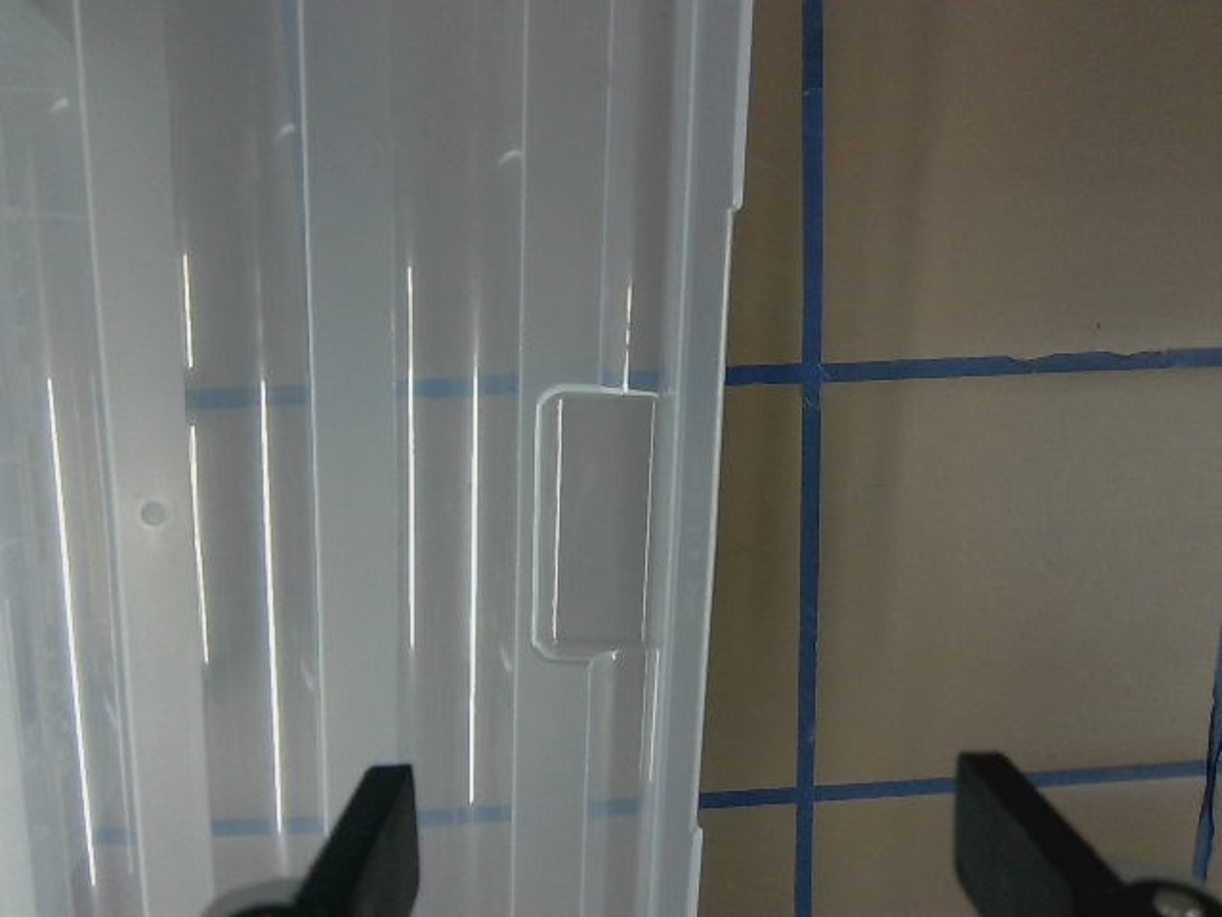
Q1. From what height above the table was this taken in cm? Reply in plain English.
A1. The camera is at 45.0 centimeters.

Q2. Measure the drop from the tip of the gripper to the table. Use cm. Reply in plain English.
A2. The drop is 30.5 centimeters.

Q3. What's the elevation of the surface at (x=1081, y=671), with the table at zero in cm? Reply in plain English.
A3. It's 0.0 centimeters up.

